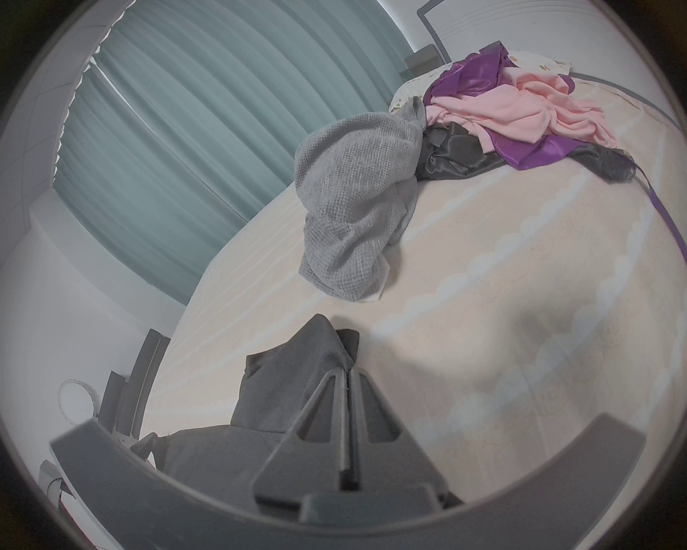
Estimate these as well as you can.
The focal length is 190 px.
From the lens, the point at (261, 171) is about 45.4 inches away.
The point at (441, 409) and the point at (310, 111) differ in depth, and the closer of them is the point at (441, 409).
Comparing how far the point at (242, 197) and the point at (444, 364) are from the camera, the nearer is the point at (444, 364).
